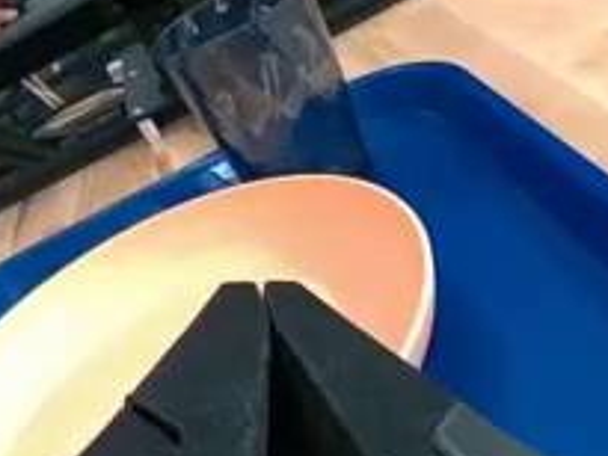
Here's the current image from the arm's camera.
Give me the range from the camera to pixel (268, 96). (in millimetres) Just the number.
483
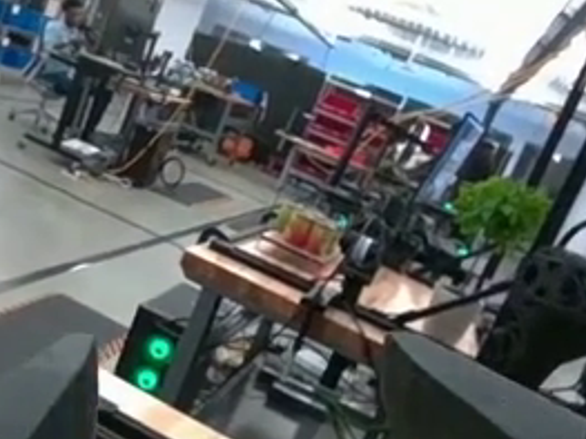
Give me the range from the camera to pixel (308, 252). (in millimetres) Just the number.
2144
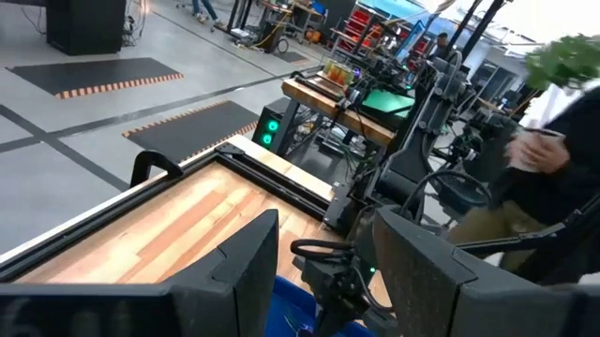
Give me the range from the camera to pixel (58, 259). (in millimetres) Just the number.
408
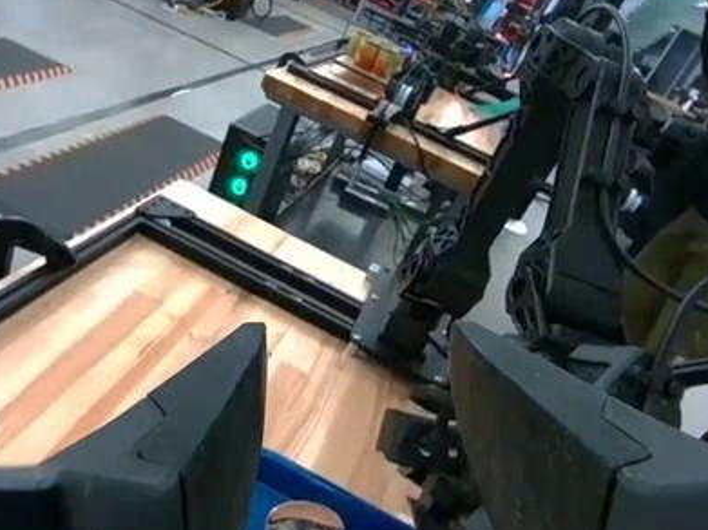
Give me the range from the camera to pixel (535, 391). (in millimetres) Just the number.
79
